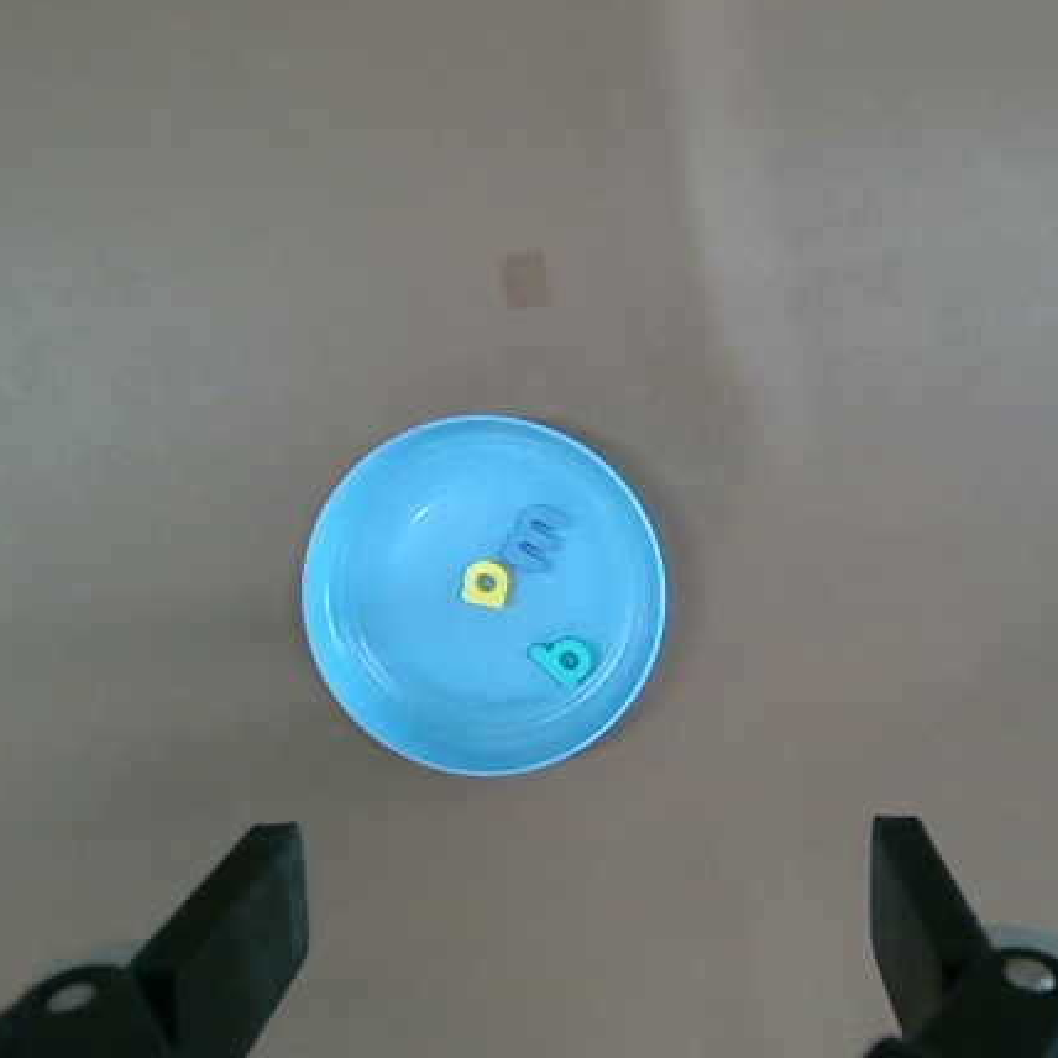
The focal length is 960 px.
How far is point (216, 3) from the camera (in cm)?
52.0
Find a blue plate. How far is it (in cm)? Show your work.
Position in the image: (483, 562)
Edge pixels: (302, 595), (663, 595)
Apparent span = 663 − 302 = 361 px
Actual span ≈ 19.6 cm
Distance = focal length × actual span ÷ apparent span = 960 × 19.6 ÷ 361 = 52.1 cm
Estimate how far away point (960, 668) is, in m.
0.546
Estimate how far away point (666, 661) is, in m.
0.546
